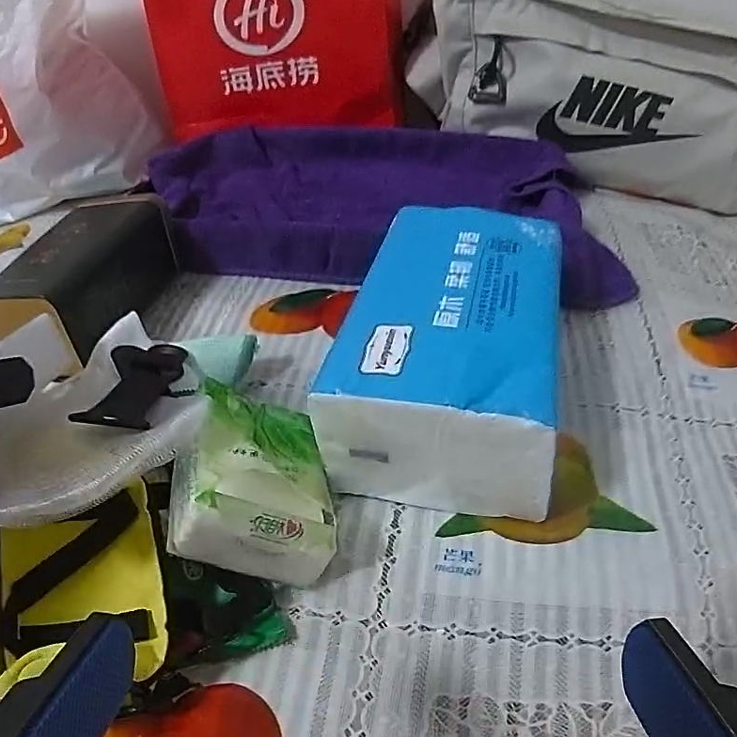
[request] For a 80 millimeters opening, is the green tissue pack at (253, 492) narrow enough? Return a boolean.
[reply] True
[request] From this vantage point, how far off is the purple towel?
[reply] 437 millimeters
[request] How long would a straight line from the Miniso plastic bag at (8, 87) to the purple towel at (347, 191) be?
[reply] 340 millimeters
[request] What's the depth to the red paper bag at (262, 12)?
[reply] 399 millimeters
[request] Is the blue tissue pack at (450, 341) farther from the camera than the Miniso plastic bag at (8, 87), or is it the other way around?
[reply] The Miniso plastic bag
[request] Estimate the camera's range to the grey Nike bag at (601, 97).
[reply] 382 millimeters
